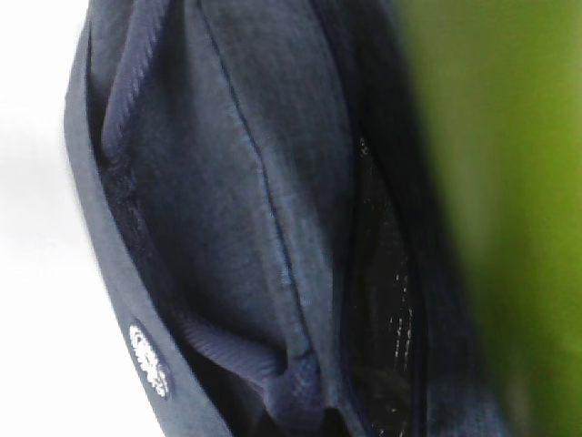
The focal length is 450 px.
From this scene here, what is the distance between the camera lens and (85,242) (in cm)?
27.0

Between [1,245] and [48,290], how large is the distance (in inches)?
1.44

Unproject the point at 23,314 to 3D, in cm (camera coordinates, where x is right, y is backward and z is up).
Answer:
(-15.1, -25.4, -6.2)

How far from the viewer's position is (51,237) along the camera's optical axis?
0.265m

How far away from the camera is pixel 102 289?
0.882 ft

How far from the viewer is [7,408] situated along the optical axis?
24.4 cm

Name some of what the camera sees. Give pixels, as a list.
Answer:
- blurred cucumber [508, 182]

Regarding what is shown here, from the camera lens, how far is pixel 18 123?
10.64 inches

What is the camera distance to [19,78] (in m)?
0.275

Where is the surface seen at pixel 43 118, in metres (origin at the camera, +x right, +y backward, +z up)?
(-0.151, -0.275, 0.052)

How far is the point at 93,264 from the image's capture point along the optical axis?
10.62 inches

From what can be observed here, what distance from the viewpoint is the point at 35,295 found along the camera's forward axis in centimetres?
25.8

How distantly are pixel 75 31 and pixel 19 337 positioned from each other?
189 mm

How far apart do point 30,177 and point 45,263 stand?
5.2 centimetres

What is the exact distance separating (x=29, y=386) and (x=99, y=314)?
0.165 ft
